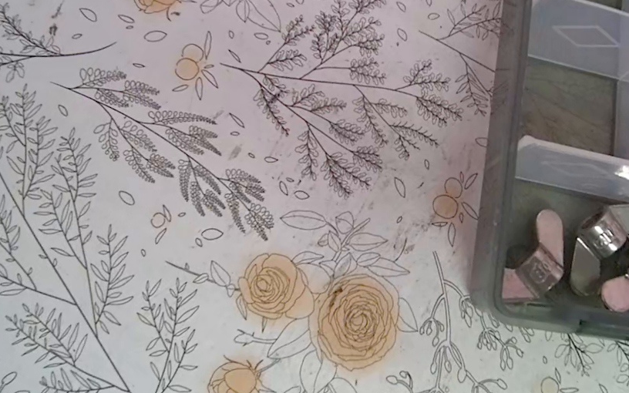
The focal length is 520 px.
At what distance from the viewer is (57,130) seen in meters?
0.258

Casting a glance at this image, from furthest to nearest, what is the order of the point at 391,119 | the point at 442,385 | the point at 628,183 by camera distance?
the point at 391,119 → the point at 442,385 → the point at 628,183

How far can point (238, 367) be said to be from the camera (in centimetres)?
24.0

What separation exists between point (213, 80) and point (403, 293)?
130 mm

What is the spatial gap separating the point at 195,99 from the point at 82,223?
0.220ft

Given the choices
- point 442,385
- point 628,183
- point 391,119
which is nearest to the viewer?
point 628,183

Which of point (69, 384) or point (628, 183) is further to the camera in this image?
point (69, 384)

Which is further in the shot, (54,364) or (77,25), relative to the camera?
(77,25)

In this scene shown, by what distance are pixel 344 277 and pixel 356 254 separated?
0.036 feet

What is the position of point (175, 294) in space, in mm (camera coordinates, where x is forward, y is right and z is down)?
(245, -55, 38)

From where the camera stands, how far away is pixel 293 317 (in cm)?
24.3

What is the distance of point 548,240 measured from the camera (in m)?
0.231

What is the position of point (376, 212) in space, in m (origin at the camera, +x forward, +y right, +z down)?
(0.249, 0.031, 0.007)

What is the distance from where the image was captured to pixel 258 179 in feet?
0.828

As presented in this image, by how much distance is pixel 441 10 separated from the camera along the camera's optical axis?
264 millimetres

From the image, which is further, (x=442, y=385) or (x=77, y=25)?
(x=77, y=25)

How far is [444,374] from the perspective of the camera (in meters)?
0.237

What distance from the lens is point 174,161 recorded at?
0.835ft

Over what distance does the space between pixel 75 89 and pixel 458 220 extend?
184 millimetres

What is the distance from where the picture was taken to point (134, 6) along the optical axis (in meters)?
0.267

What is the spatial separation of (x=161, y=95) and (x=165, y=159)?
28mm

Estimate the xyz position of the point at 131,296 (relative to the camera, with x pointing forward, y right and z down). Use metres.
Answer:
(0.246, -0.073, 0.038)

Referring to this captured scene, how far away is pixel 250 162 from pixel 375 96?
66 mm
